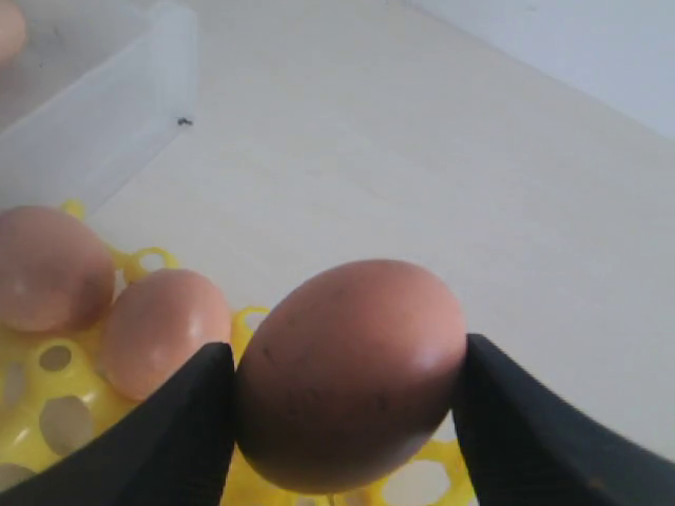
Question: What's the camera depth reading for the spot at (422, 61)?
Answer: Close to 0.388 meters.

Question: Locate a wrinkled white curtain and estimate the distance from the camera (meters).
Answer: I can't find the wrinkled white curtain in this picture.

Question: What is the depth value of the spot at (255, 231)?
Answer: The depth is 0.273 meters.

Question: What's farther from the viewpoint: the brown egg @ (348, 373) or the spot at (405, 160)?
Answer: The spot at (405, 160) lies farther out.

